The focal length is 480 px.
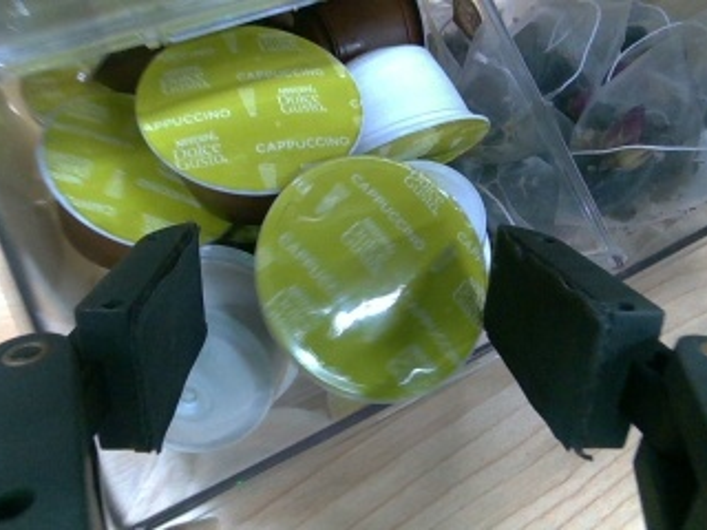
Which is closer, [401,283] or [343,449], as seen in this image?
[401,283]

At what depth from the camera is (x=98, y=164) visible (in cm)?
11.4

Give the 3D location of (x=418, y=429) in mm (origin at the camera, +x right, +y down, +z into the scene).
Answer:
(23, 59, 174)

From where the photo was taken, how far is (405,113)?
12.3 cm

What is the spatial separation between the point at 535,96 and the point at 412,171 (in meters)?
0.08

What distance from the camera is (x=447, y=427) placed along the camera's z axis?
0.17 metres

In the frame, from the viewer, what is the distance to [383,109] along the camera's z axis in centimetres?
12.3

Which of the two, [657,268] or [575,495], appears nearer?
[575,495]

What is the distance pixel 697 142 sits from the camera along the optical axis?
0.497 ft

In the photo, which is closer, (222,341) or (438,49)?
(222,341)

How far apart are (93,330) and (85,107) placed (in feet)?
0.28

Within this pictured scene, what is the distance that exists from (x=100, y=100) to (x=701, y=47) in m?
0.21

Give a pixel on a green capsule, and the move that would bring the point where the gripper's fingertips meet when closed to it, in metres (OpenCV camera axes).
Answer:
(367, 274), offset (0.002, -0.004, -0.014)

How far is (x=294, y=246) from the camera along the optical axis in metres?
0.10

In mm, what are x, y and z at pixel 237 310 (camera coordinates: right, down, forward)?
(-27, 11, 111)

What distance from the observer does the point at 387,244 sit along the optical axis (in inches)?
4.01

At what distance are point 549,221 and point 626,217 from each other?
23mm

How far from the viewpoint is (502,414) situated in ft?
0.59
